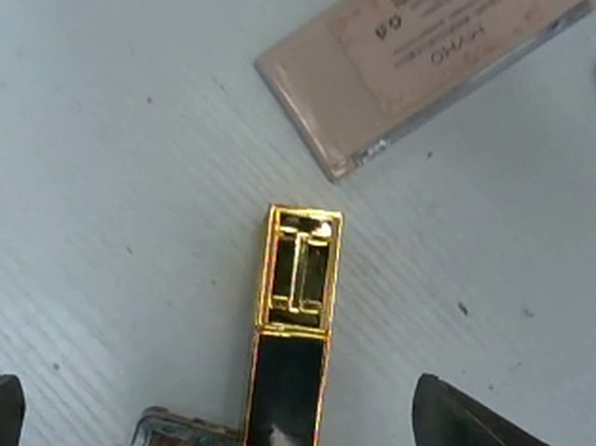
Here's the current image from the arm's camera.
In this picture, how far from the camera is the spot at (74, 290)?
Around 23 centimeters.
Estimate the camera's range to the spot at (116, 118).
Around 24 centimeters.
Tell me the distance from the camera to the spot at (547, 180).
Around 25 centimeters.
